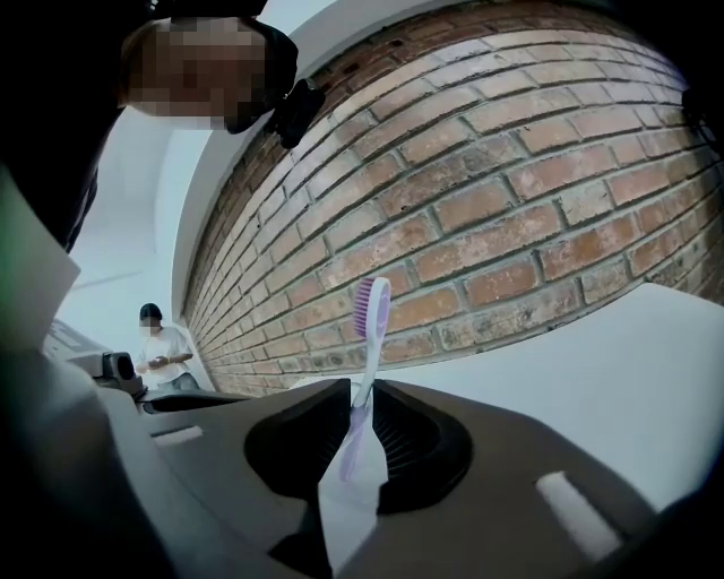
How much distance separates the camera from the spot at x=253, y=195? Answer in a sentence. It's about 38.4 centimetres away.
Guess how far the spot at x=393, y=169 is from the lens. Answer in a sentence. I'd estimate 23.0 centimetres.
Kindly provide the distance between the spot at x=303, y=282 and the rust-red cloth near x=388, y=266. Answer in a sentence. I don't see the rust-red cloth anywhere in the frame.
